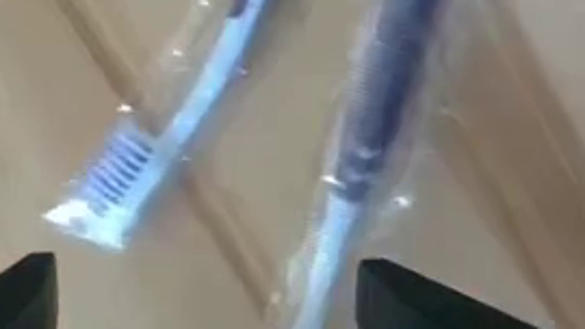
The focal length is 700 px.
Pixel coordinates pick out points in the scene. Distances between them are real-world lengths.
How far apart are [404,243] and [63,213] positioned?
0.292ft

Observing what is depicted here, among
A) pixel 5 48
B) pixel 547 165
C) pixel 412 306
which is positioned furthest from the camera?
pixel 5 48

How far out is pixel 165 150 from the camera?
17.9 cm

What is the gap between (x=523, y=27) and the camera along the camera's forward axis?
15.9 cm

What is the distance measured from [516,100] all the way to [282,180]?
53 mm

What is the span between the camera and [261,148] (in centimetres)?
17.4

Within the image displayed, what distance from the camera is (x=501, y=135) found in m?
0.162

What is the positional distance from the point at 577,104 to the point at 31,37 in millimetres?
134

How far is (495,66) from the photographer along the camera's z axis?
0.161 m

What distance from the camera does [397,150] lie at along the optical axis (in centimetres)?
16.7

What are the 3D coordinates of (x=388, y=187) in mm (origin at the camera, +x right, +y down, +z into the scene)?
(21, 5, 168)

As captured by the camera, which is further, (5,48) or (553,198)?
(5,48)

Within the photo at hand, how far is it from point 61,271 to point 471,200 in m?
0.107

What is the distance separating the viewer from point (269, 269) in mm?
175

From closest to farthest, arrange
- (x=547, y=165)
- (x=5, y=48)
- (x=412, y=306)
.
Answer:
(x=412, y=306) < (x=547, y=165) < (x=5, y=48)

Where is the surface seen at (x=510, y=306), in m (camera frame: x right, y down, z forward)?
(0.046, 0.031, 0.164)

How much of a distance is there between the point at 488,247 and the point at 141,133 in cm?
8.6

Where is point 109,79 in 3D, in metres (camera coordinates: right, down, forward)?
(-0.049, -0.023, 0.181)

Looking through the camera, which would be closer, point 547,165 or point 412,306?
point 412,306

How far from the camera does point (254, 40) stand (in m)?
0.172

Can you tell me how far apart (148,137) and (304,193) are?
4.3 centimetres

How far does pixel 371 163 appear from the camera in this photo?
0.168 meters
